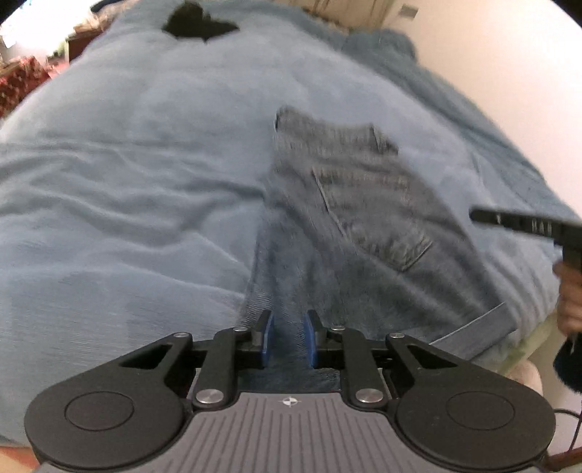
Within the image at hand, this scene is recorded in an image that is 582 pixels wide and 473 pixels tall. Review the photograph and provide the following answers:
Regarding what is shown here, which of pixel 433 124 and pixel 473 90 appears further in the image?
pixel 473 90

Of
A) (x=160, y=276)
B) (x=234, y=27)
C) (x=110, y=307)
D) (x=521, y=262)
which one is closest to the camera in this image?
(x=110, y=307)

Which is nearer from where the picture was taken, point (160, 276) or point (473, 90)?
point (160, 276)

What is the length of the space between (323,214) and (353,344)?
153 millimetres

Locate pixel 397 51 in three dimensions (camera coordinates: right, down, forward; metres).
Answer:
(0.533, -1.065, 1.038)

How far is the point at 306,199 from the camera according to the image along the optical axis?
238 millimetres

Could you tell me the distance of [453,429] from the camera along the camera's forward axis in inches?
1.73

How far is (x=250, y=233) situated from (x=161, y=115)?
26.0 centimetres

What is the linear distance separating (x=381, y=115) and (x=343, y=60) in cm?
32.8

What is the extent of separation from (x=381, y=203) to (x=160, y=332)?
221 millimetres

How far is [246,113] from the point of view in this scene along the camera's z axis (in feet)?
1.148

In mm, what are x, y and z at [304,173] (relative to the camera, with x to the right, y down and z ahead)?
(9, -81, 255)

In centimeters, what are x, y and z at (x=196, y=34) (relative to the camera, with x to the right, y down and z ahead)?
(-37.5, -83.8, 71.6)

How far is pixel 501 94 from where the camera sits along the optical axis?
2.485 ft

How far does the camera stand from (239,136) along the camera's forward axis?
31.8 centimetres

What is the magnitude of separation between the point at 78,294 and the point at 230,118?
300 mm

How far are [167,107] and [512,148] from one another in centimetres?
101.8

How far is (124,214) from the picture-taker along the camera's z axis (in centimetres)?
21.0

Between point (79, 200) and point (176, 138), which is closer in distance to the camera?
point (79, 200)

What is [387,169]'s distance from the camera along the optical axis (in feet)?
0.948

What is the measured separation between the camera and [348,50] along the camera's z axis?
3.806 feet

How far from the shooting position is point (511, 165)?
631 millimetres

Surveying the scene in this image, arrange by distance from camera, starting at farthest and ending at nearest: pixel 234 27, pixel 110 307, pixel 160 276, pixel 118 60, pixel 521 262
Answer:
pixel 234 27 > pixel 118 60 > pixel 521 262 > pixel 160 276 > pixel 110 307
